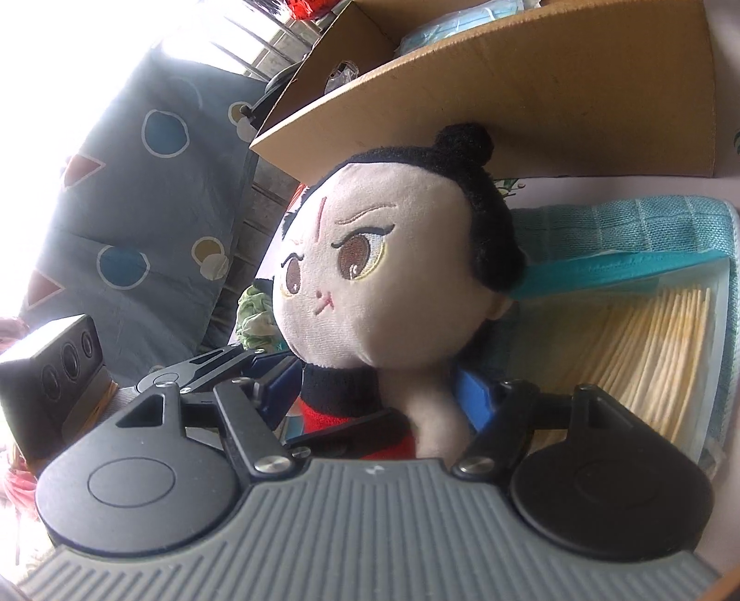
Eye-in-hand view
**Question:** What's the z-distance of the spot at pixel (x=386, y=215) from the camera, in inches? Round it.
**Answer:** It's roughly 5 in from the lens.

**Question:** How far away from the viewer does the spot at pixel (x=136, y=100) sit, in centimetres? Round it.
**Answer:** That's 97 cm.

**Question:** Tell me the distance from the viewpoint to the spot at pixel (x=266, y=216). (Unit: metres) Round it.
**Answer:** Roughly 1.60 m from the viewpoint.

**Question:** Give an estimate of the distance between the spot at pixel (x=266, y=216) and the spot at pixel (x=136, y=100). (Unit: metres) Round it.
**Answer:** Around 0.86 m.

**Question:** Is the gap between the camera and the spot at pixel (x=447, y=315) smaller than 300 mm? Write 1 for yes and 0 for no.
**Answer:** 1

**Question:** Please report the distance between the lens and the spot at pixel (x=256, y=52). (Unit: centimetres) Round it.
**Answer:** It's 131 cm away.

